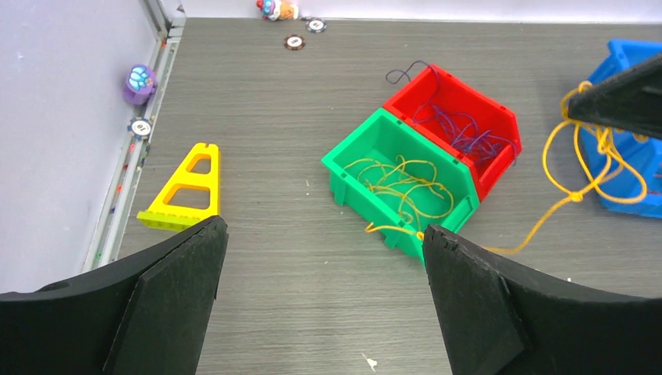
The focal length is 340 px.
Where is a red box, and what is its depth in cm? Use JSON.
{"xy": [456, 98], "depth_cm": 49.7}
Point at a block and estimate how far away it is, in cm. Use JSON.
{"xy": [164, 216], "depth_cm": 42.8}
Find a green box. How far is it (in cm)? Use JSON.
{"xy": [385, 138], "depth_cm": 47.9}
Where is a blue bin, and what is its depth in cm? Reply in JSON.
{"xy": [631, 52], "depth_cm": 48.7}
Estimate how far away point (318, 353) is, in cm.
38.5
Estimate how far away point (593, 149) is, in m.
0.51
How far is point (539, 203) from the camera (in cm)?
48.2
